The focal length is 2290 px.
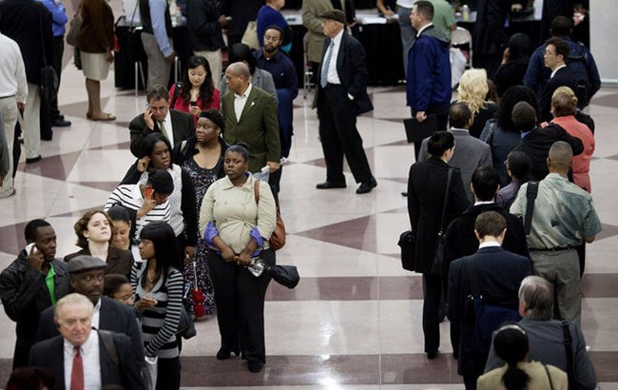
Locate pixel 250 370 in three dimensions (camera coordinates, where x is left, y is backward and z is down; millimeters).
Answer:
(364, -14233, 1092)

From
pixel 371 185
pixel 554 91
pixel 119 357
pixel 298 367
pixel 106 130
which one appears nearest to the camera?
pixel 119 357

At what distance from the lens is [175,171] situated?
1471 cm

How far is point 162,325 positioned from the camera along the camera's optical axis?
39.7ft

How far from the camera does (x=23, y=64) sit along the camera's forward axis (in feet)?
69.4

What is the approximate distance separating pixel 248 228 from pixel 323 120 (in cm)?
767

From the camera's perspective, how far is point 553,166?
543 inches

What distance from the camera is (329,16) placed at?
20734 millimetres

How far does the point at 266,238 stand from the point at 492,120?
325 centimetres

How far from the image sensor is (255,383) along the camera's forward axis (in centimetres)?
1391

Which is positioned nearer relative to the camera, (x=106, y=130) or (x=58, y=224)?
(x=58, y=224)

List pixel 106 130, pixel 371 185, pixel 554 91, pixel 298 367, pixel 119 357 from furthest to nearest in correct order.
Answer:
pixel 106 130, pixel 371 185, pixel 554 91, pixel 298 367, pixel 119 357

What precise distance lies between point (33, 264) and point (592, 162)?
11982mm

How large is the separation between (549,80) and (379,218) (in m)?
2.01

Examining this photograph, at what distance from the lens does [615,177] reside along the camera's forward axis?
21952 millimetres

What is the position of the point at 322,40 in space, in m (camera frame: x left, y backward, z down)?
(-0.16, -27.22, -1.84)

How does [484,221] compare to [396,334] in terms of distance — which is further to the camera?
[396,334]

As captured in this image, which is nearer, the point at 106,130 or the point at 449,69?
the point at 449,69

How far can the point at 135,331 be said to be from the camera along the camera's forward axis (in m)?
10.8

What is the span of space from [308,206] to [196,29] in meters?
6.26

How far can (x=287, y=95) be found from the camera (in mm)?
20268

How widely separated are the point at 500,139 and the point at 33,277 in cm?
511

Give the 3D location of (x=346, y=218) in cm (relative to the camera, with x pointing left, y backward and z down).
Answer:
(-33, -2031, 21)
